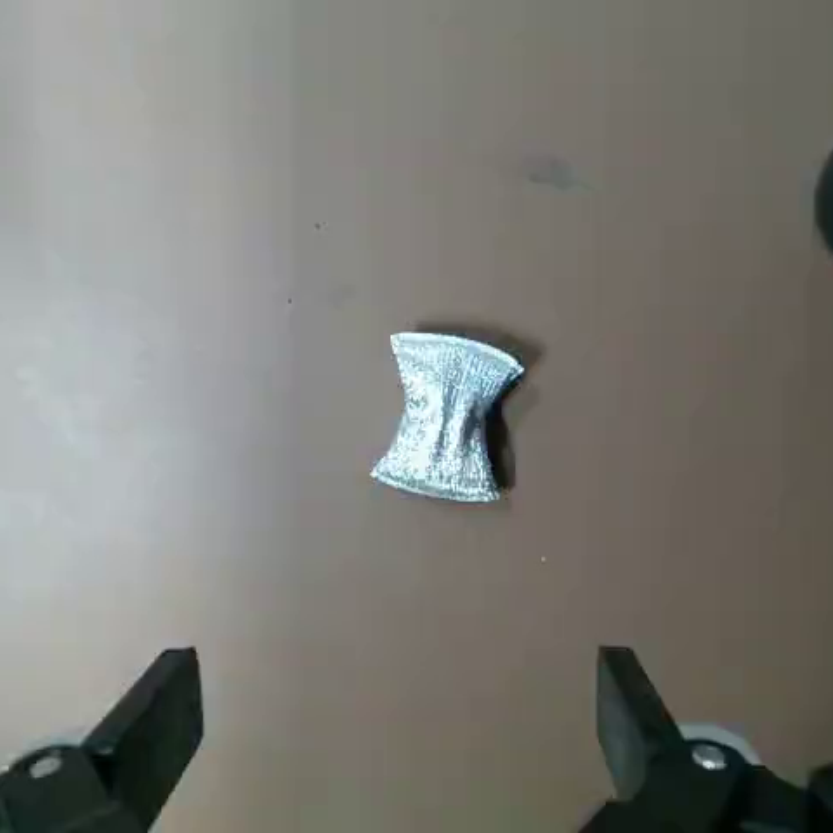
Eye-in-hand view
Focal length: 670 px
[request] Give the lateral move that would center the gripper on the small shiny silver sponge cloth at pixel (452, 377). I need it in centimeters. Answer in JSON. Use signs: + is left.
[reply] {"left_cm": -1.5}
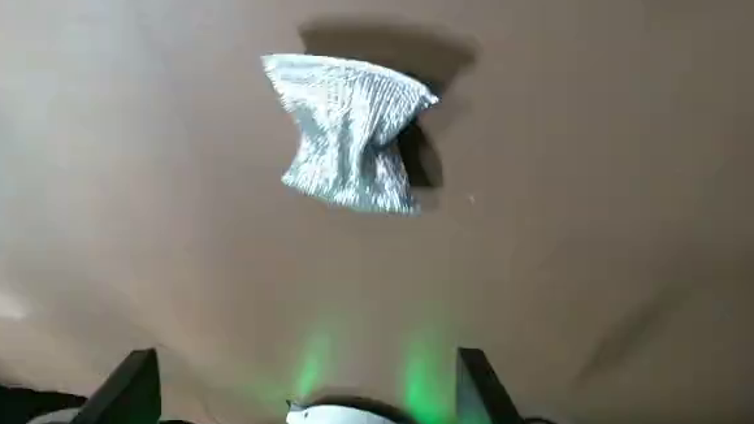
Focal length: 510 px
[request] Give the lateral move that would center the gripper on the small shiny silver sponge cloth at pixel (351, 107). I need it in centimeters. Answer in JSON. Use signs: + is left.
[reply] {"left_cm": -1.5}
